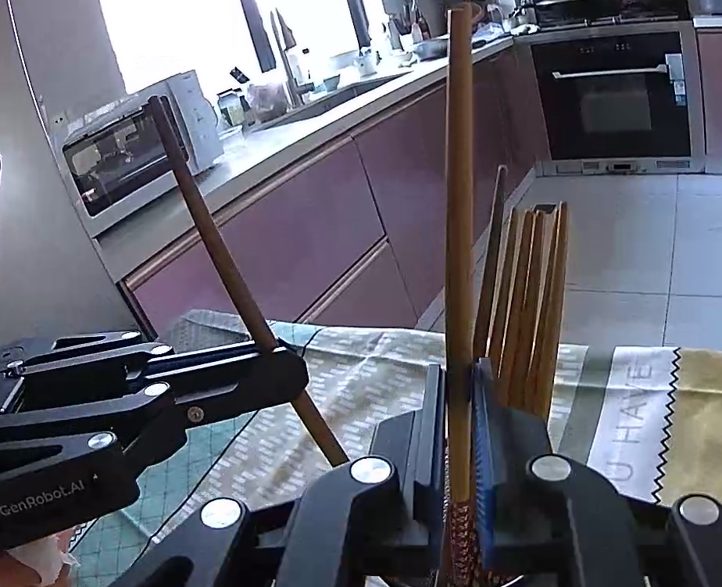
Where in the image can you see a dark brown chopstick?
[216,250]

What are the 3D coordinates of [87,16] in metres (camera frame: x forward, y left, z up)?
(1.077, 0.856, 0.772)

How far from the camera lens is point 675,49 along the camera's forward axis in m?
1.593

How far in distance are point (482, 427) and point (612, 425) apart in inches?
9.82

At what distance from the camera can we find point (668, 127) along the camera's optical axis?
183.1 cm

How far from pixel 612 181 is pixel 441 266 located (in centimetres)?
115.1

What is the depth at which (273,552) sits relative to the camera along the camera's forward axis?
2.82 inches

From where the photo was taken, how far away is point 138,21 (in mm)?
1315

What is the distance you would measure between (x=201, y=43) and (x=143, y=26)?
0.860 ft

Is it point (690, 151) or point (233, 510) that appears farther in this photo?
point (690, 151)

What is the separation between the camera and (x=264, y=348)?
0.155 m

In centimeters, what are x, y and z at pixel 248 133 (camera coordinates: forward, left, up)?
(149.7, 38.7, 51.5)

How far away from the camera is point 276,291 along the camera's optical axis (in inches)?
41.83

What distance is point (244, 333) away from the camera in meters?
0.552

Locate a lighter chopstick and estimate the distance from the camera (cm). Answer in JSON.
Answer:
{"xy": [460, 205], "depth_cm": 11.2}

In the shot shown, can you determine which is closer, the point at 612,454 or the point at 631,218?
the point at 612,454

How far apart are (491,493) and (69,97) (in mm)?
1466

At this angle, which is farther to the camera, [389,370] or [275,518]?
[389,370]

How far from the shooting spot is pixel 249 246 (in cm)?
99.7
